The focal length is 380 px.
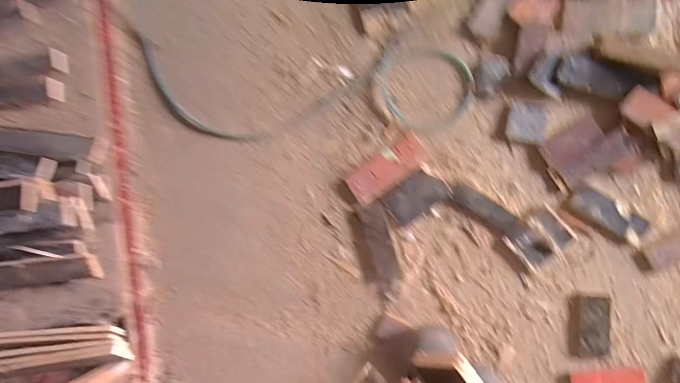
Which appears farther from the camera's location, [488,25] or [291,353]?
[291,353]

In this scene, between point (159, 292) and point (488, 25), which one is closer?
point (488, 25)

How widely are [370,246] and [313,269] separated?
0.157m

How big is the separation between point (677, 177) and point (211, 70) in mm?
1112

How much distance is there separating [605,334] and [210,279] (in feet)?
3.059

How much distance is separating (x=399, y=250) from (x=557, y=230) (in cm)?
36.1

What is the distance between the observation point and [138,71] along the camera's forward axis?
1016mm

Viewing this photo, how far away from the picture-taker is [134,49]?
39.88 inches

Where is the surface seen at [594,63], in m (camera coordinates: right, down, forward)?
(0.553, -0.277, 0.829)

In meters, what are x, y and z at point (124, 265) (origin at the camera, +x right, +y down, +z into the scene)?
(-0.534, 0.182, 0.946)

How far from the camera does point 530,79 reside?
0.858 m

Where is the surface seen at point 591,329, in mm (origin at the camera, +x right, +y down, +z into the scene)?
(578, 319, 880)

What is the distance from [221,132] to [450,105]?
1.851 ft

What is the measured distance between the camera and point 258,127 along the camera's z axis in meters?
0.961

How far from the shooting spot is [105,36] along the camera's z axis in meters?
0.950

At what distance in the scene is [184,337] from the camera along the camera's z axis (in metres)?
0.973

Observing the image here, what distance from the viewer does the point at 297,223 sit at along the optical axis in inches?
37.68

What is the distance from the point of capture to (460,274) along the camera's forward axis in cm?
92.1

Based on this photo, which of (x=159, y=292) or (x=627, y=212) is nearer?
(x=627, y=212)

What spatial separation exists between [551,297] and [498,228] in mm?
195

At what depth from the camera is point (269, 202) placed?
960mm
